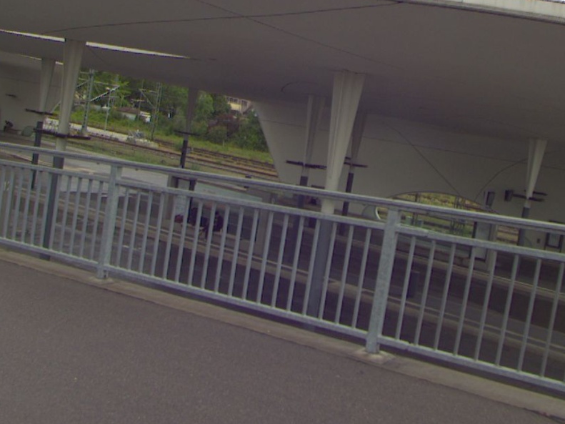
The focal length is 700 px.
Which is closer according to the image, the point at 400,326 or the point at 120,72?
the point at 400,326

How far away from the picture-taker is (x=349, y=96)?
15937 mm

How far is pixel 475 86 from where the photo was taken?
14490mm

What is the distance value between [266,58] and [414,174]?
33.2 m

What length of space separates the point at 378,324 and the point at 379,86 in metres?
7.67

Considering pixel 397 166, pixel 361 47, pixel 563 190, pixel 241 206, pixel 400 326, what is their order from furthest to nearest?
1. pixel 397 166
2. pixel 563 190
3. pixel 400 326
4. pixel 361 47
5. pixel 241 206

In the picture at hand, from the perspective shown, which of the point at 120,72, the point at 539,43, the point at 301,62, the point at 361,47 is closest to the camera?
the point at 539,43

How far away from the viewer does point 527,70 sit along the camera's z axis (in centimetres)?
1230

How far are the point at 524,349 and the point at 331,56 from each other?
41.4 feet

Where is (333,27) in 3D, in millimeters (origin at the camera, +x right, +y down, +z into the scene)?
(890, -3111, 12203)

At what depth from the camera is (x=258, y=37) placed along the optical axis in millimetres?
13699

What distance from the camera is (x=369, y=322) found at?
877 inches

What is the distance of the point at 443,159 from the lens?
153 feet

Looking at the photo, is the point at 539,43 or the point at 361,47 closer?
the point at 539,43

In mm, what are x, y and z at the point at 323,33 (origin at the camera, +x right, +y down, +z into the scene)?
(750, -3091, 12573)

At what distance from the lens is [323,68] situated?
16028mm

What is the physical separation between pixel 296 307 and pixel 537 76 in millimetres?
12291

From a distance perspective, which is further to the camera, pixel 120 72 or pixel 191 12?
pixel 120 72

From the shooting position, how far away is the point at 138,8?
46.4 feet

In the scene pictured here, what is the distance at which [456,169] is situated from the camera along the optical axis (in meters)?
46.2

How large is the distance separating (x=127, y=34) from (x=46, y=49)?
60.7ft

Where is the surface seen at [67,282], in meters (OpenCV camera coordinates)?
(-6.26, 1.98, 20.72)

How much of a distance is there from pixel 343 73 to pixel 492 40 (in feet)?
16.9
